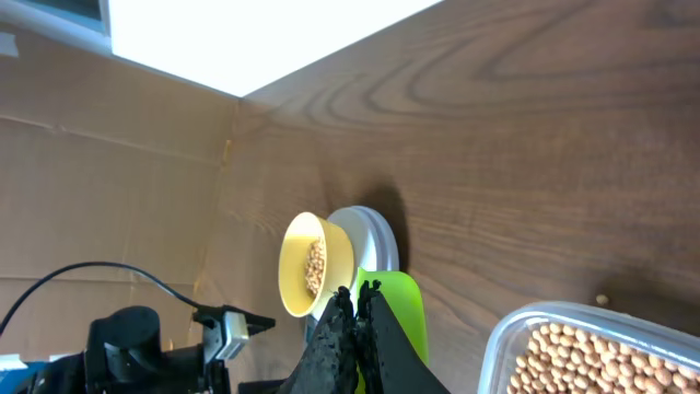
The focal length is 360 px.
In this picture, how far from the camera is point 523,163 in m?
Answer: About 0.301 meters
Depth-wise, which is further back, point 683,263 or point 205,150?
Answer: Point 205,150
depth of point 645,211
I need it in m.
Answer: About 0.225 meters
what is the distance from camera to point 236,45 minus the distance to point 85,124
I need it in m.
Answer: About -0.206 meters
